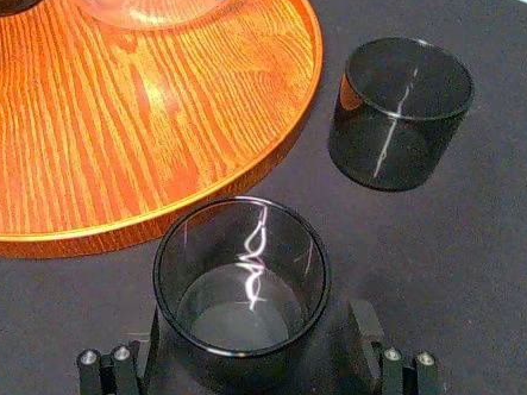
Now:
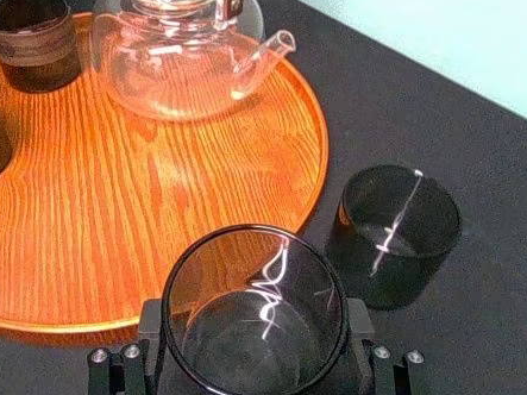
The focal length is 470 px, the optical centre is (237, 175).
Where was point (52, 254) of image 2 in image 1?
[38, 169]
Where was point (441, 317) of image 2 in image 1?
[456, 193]
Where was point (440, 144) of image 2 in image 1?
[437, 32]
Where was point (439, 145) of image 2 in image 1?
[436, 33]
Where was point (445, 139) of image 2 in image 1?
[442, 27]
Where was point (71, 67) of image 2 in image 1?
out of view
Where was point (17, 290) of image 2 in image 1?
[4, 207]
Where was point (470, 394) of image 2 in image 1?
[493, 262]
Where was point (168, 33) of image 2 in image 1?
out of view
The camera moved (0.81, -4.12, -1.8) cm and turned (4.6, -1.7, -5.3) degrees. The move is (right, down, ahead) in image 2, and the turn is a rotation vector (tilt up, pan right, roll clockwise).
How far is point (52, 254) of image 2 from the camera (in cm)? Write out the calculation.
In image 1: (38, 169)
Lens distortion: small
Without the rotation = (38, 169) rotated by (-4.6, 1.7, 5.3) degrees = (54, 189)
Disparity in y = 189 - 254 = -65 px
Pixels from centre = 189 - 175 = 14 px
Depth = (focal length * move down - pixels from centre * move ahead) / disparity = (470 * (-4.12) - 14 * (-1.8)) / (-65) = (-1936.4 - (-25.2)) / (-65) = -1911.2 / (-65) = 29.4 cm
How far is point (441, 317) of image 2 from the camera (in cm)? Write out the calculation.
In image 1: (456, 193)
Lens distortion: small
Without the rotation = (456, 193) rotated by (-4.6, 1.7, 5.3) degrees = (471, 253)
Disparity in y = 253 - 317 = -64 px
Pixels from centre = 253 - 175 = 78 px
Depth = (focal length * move down - pixels from centre * move ahead) / disparity = (470 * (-4.12) - 78 * (-1.8)) / (-64) = (-1936.4 - (-140.4)) / (-64) = -1796 / (-64) = 28.1 cm
